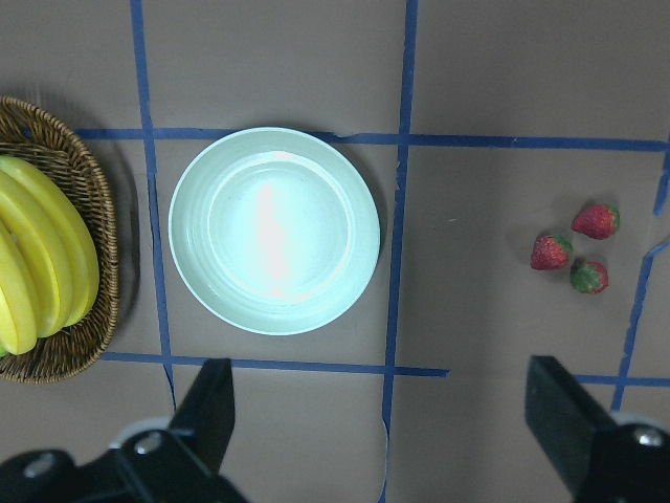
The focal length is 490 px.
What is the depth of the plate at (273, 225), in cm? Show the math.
True span: about 19.7 cm
Opposite edges: (169, 231), (379, 231)
Span in the image = 379 - 169 = 210 px
Distance = focal length * true span / span in the image = 490 * 19.7 / 210 = 46.0 cm
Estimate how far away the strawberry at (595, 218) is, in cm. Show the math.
True span: about 2.9 cm
Opposite edges: (595, 205), (595, 238)
Span in the image = 238 - 205 = 33 px
Distance = focal length * true span / span in the image = 490 * 2.9 / 33 = 43.1 cm
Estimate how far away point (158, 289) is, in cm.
50.0
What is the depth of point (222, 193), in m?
0.461
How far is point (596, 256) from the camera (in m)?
0.467
